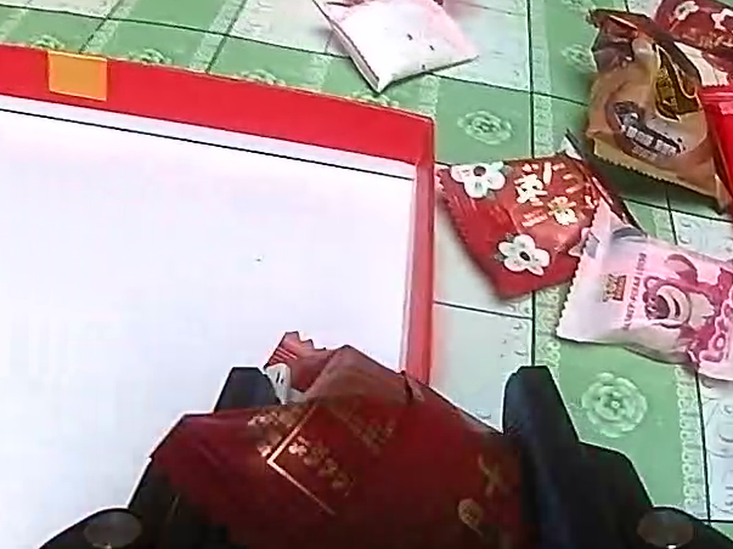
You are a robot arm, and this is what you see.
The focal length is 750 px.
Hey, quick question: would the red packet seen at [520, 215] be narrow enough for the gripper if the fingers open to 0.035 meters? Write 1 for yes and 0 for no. 0
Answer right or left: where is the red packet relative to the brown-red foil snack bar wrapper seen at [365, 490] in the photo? Right.
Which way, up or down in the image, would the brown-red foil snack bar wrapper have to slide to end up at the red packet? Up.
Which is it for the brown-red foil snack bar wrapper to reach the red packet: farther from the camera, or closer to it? Farther.
